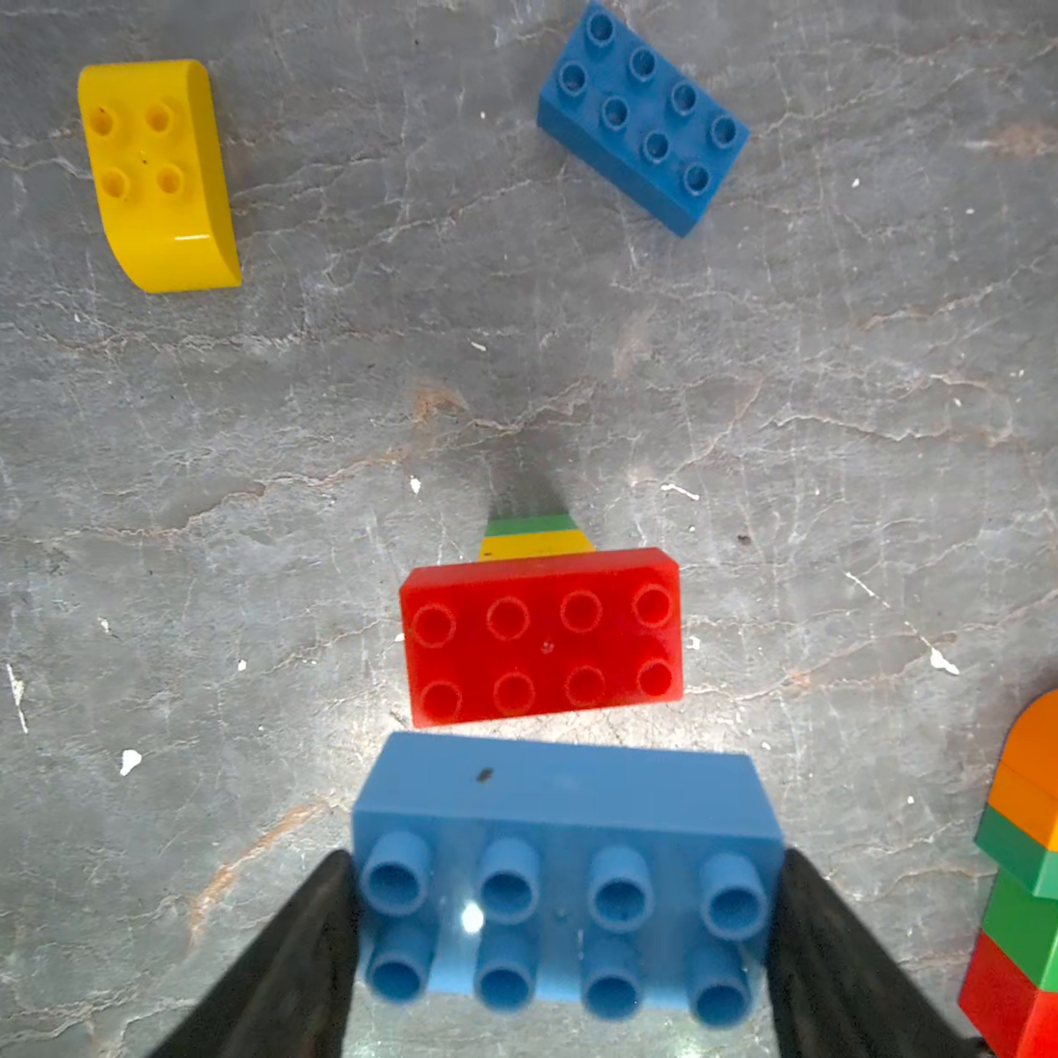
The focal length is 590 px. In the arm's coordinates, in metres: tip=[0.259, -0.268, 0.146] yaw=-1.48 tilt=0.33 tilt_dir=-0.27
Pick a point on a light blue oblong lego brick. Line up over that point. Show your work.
Light blue oblong lego brick: pixel (565, 880)
Where the gripper would land: (563, 871)
Gap right in the image ≈ -0.001 m
Gap up in the image ≈ 0.005 m
Image right, in the arm's axes = (cos(yaw), sin(yaw)) = (cos(-1.48), sin(-1.48)) = (0.091, -0.996)
Image up, in the arm's axes = (-sin(yaw), cos(yaw)) = (0.996, 0.091)
Move = gap right × image right + gap up × image up = -0.001 × (0.091, -0.996) + 0.005 × (0.996, 0.091) = (0.005, 0.001) m
New position = tip + move = (0.259, -0.268) + (0.005, 0.001) = (0.264, -0.267) m
Distance to move = √(0.005² + 0.001²) = 0.005 m
Lined up to begin with (within 0.02 m)? 0.005 < 0.02, so yes
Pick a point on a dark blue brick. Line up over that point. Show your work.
Dark blue brick: pixel (642, 114)
Where the gripper would land: (563, 871)
Gap right in the image ≈ 0.042 m
Gap up in the image ≈ 0.160 m
Image right, in the arm's axes = (cos(yaw), sin(yaw)) = (cos(-1.48), sin(-1.48)) = (0.091, -0.996)
Image up, in the arm's axes = (-sin(yaw), cos(yaw)) = (0.996, 0.091)
Move = gap right × image right + gap up × image up = 0.042 × (0.091, -0.996) + 0.160 × (0.996, 0.091) = (0.163, -0.027) m
New position = tip + move = (0.259, -0.268) + (0.163, -0.027) = (0.422, -0.295) m
Distance to move = √(0.163² + (-0.027)²) = 0.165 m
Lined up to begin with (within 0.02 m)? 0.165 ≥ 0.02, so no
